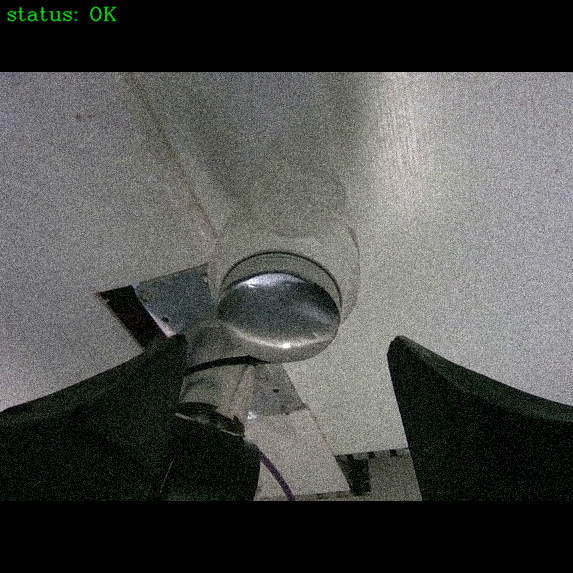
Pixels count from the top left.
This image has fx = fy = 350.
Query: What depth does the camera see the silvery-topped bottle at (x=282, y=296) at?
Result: About 13.8 cm
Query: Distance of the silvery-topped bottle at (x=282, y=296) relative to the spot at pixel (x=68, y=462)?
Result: About 8.6 cm
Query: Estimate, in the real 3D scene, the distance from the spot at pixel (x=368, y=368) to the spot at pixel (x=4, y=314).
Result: About 35.5 cm
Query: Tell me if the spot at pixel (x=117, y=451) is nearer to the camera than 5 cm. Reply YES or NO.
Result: NO
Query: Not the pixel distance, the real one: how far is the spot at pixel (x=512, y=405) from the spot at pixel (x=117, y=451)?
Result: About 9.4 cm
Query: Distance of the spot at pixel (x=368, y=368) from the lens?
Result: About 34.7 cm
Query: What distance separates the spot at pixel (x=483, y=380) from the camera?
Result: About 9.4 cm
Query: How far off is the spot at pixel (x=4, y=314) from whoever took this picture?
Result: About 33.2 cm
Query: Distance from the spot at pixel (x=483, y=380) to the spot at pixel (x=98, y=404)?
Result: About 9.7 cm
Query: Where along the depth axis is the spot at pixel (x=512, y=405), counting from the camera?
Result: About 7.3 cm
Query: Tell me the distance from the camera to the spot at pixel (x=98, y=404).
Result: About 8.0 cm
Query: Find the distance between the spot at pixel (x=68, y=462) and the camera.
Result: About 7.0 cm
